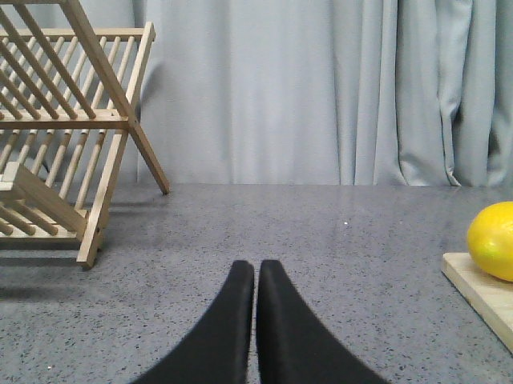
Q1. how far to the lemon near column 495, row 241 from the fingertips
Tell me briefly.
A1. Distance is 27.2 cm.

